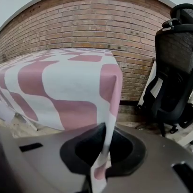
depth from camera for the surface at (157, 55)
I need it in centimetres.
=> approx. 42.6 centimetres
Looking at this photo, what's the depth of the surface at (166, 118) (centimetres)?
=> approx. 37.6 centimetres
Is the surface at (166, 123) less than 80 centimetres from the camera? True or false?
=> true
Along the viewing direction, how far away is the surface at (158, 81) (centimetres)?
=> approx. 43.7 centimetres
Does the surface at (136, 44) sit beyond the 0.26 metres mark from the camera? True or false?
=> true
